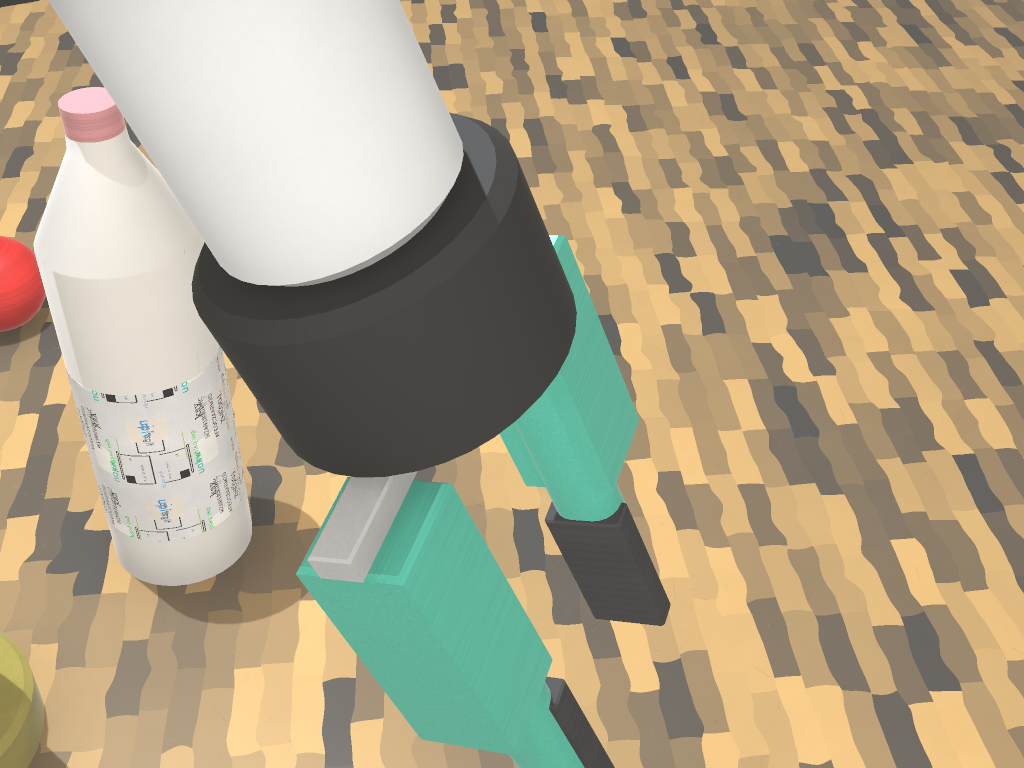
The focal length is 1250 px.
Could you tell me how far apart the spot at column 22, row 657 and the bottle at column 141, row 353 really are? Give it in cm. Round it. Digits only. 19
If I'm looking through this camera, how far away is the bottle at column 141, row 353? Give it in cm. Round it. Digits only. 68
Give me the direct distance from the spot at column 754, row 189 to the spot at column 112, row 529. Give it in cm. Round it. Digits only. 68
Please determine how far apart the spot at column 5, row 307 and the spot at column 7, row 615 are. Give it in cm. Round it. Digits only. 29
